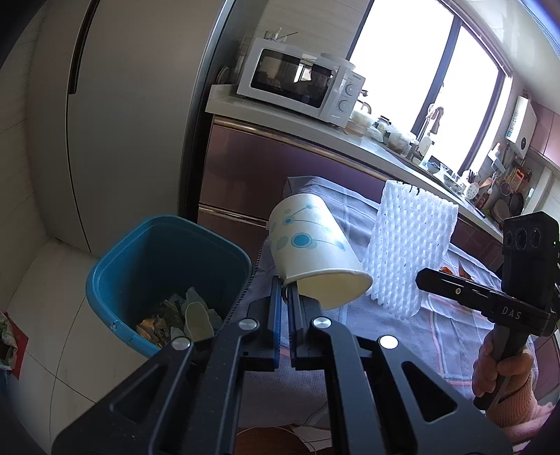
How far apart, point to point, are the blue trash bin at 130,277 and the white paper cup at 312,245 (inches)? ~11.9 inches
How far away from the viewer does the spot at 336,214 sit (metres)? I'd estimate 0.374 metres.
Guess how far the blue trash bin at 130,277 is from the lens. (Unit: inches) Roughly 10.7 inches from the viewpoint.
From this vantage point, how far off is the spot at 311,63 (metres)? The depth is 0.617 metres.
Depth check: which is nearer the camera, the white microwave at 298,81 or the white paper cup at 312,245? The white paper cup is closest.
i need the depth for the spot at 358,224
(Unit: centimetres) That's 37.9 centimetres.
